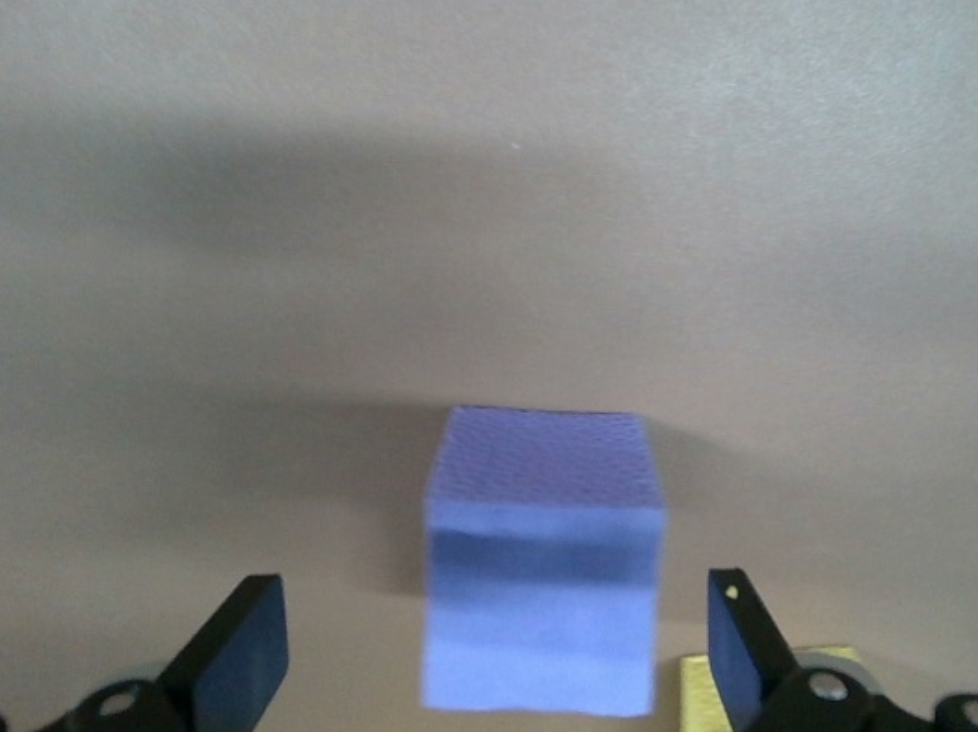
Query: The length of the loose purple block at pixel (541,586) is what (centimetres)?
Result: 8.2 cm end to end.
Query: What's the minimum gripper opening that fits around the loose purple block at pixel (541,586) (centimetres)?
Result: 5.8 cm, roughly.
Query: Depth of the loose purple block at pixel (541,586) from the viewer (centimetres)?
Result: Roughly 17.9 cm.
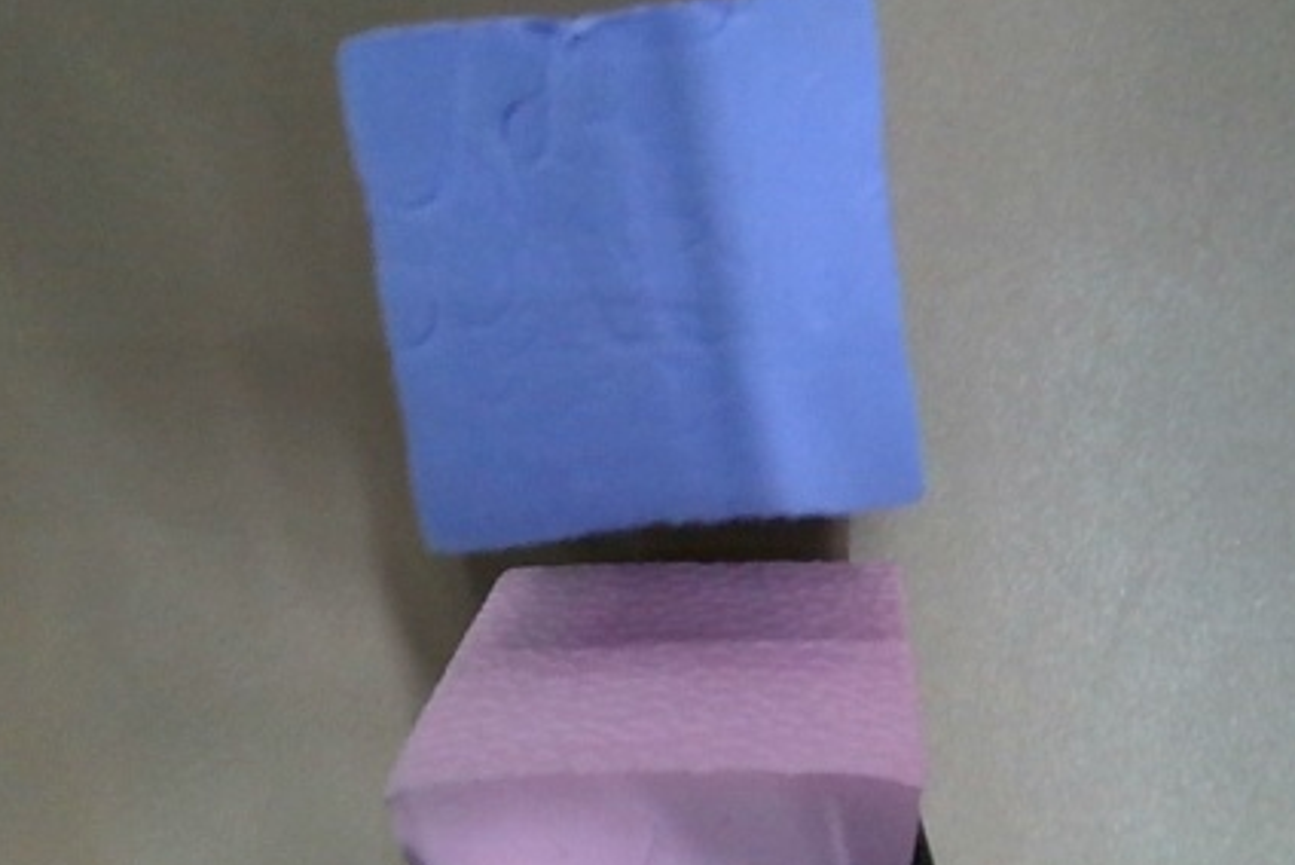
Query: What's the minimum gripper opening that fits around the purple block at pixel (630,298) (centimetres)?
Result: 5.5 cm, roughly.
Query: Depth of the purple block at pixel (630,298) from the viewer (centimetres)?
Result: Roughly 12.7 cm.
